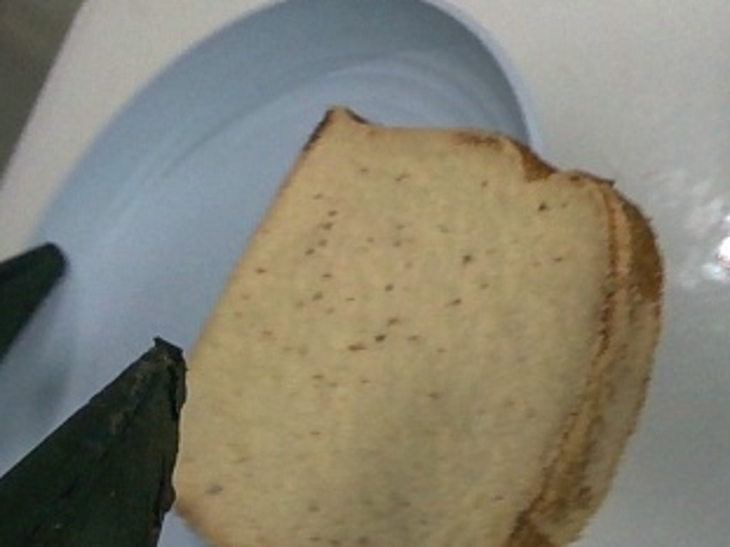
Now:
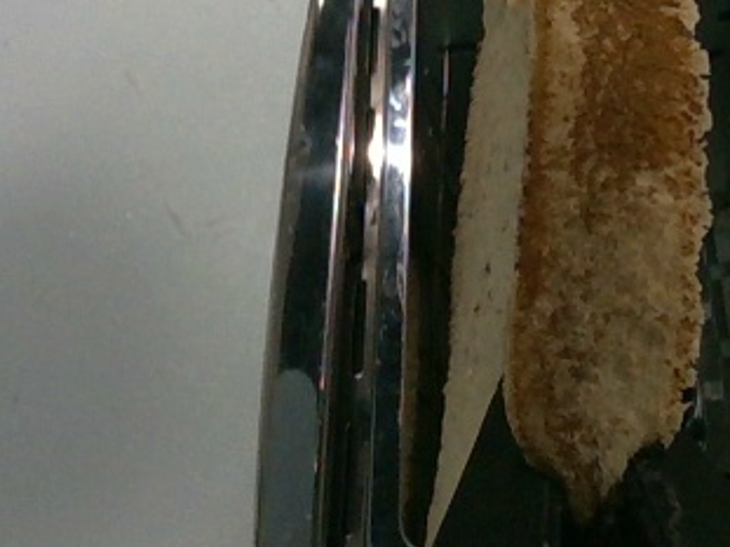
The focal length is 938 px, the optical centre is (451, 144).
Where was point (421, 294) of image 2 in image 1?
out of view
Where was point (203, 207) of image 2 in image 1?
[640, 166]
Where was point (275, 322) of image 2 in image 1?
out of view
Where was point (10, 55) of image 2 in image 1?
hidden
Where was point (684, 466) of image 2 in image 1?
on the gripper
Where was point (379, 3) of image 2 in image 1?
out of view
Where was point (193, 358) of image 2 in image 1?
hidden
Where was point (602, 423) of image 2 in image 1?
on the gripper
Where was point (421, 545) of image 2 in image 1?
out of view
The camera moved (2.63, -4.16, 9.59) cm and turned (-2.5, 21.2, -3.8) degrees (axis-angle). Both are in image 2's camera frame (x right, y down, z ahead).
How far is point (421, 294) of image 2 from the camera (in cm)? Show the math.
In image 1: out of view, so can't triangulate
Depth ≈ 20.3 cm
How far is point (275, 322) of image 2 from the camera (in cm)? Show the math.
In image 1: out of view, so can't triangulate
Depth ≈ 20.5 cm
